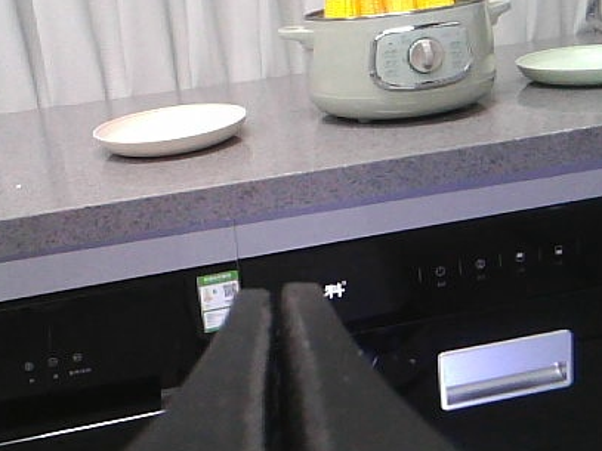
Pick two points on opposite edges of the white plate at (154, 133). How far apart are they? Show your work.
Real span ≈ 18.6 cm
Edges: (102, 143), (245, 116)
Span in the image = √((245 − 102)² + (143 − 116)²) = 146 px
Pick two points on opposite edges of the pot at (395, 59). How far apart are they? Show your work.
Real span ≈ 22.6 cm
Edges: (310, 70), (493, 48)
Span in the image = √((493 − 310)² + (70 − 48)²) = 184 px
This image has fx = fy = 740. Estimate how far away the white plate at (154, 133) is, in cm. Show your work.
Distance = focal length × real span / span in the image = 740 × 18.6 / 146 = 94.3 cm
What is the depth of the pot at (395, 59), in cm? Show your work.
Distance = focal length × real span / span in the image = 740 × 22.6 / 184 = 90.9 cm
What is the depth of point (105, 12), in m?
1.31
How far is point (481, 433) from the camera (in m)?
0.88
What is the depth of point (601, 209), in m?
0.83
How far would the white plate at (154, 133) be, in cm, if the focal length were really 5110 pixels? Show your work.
Distance = focal length × real span / span in the image = 5110 × 18.6 / 146 = 651.0 cm
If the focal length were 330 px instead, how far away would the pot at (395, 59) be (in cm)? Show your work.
Distance = focal length × real span / span in the image = 330 × 22.6 / 184 = 40.5 cm
